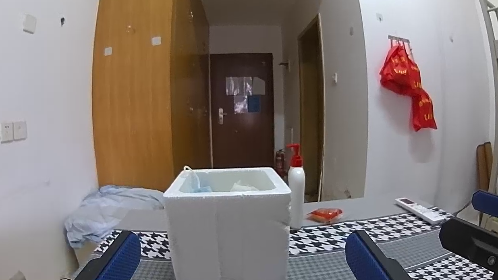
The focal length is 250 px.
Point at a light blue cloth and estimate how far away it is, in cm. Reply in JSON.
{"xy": [104, 207], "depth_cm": 129.3}
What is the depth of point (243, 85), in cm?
392.5
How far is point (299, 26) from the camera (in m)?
2.733
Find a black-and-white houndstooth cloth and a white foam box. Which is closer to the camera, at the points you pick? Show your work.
Black-and-white houndstooth cloth: at (311, 240), depth: about 50.5 cm
White foam box: at (228, 240), depth: about 33.6 cm
Depths: 33.6 < 50.5
Closer to the camera: white foam box
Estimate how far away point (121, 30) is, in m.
1.379
